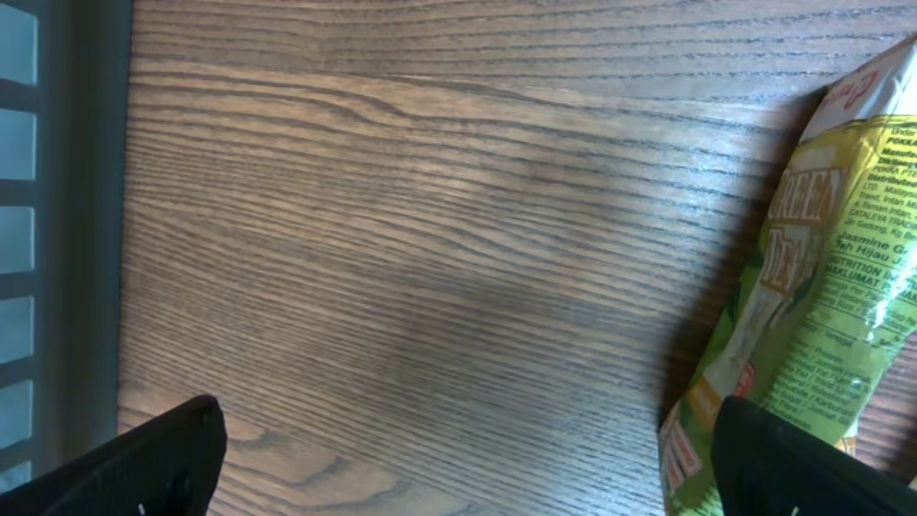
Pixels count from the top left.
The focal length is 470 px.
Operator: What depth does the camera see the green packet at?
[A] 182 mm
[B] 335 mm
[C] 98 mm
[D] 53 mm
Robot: [C] 98 mm
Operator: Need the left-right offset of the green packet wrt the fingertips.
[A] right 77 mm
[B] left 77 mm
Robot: [A] right 77 mm
